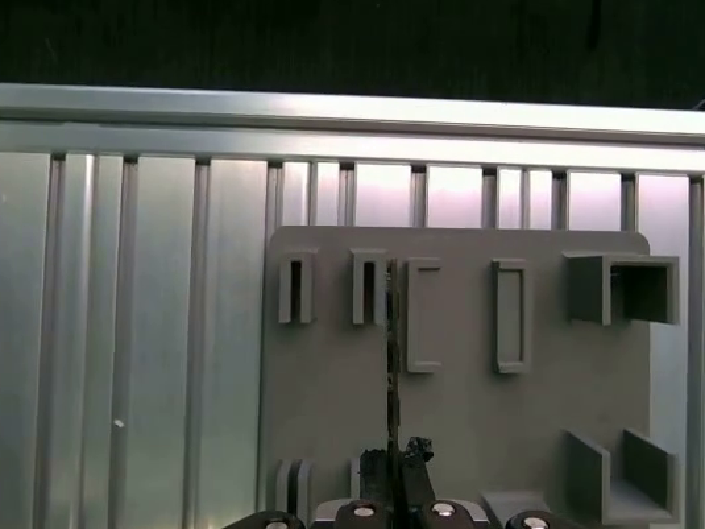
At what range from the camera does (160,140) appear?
0.928ft

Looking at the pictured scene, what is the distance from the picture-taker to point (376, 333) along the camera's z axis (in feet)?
0.92

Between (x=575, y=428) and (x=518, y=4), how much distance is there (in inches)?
42.35

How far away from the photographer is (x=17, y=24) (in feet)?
3.54

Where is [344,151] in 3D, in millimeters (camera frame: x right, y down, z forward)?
(-4, -62, 285)

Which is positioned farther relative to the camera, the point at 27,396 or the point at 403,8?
the point at 403,8

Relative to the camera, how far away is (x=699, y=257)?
291 mm

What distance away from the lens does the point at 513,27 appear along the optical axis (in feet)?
3.62

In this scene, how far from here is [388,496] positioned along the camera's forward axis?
13.9cm

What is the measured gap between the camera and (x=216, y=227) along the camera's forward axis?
28.4 cm

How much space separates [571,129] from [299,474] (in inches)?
9.22

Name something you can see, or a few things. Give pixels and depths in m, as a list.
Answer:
- grey plastic tray (465, 418): 0.280 m

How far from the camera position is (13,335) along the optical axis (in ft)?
0.92

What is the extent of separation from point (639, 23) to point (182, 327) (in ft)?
4.09

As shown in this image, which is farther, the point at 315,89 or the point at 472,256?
the point at 315,89

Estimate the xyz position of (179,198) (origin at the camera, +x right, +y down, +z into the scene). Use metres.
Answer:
(-0.094, -0.036, 0.284)

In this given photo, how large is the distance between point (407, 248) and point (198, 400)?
139mm

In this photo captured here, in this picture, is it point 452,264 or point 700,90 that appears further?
point 700,90
